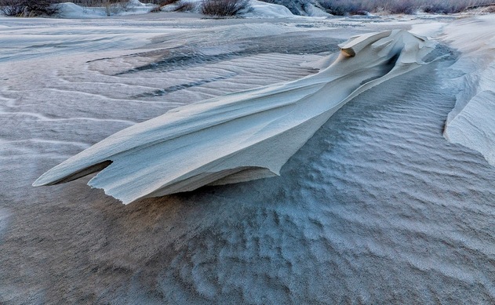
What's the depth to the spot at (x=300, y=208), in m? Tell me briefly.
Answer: Looking through the camera, the spot at (x=300, y=208) is about 1.297 m away.
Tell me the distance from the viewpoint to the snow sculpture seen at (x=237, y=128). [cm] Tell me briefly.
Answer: The camera sees the snow sculpture seen at (x=237, y=128) at a depth of 153.2 cm.
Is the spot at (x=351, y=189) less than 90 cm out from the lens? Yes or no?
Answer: No.
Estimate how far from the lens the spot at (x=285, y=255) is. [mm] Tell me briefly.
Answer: The spot at (x=285, y=255) is at a depth of 1109 mm.
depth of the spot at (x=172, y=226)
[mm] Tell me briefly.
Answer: From the lens, the spot at (x=172, y=226) is about 1202 mm away.
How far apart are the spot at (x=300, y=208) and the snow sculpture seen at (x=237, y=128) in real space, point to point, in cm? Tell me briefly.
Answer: Between the spot at (x=300, y=208) and the snow sculpture seen at (x=237, y=128), the distance is 44.2 cm.
